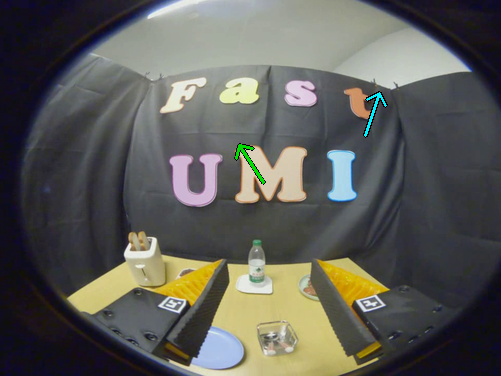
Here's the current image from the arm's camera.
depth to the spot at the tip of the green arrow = 822 millimetres
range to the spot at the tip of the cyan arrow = 731 millimetres
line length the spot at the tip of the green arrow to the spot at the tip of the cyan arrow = 1052 millimetres
